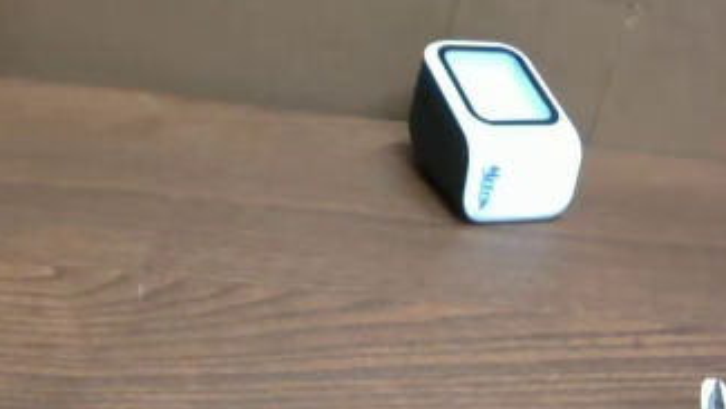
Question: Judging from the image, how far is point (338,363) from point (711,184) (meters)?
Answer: 0.420 m.

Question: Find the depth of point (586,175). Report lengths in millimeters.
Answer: 607 mm.

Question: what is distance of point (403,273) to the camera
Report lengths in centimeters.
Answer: 43.8 cm.

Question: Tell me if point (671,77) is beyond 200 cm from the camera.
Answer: No.

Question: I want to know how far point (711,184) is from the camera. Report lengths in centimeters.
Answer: 63.8 cm.

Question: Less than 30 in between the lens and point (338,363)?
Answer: Yes.

